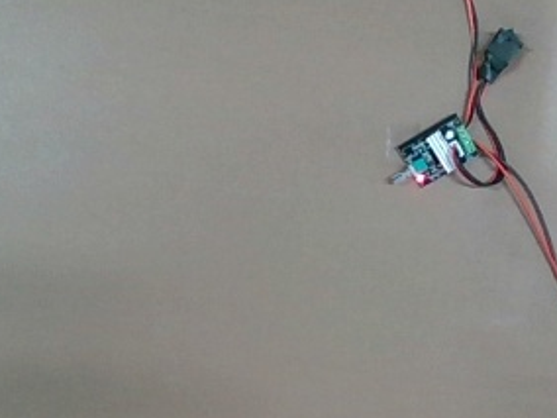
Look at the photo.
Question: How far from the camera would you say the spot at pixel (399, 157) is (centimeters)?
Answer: around 56.4 centimeters

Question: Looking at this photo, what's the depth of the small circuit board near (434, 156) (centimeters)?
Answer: around 55.3 centimeters

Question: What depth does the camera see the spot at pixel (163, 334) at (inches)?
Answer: around 22.7 inches

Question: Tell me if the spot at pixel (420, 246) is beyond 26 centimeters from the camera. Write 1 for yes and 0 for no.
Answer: 1

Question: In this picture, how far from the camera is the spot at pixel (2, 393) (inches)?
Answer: around 23.0 inches

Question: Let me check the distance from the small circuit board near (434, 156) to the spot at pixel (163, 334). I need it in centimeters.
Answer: around 24.2 centimeters

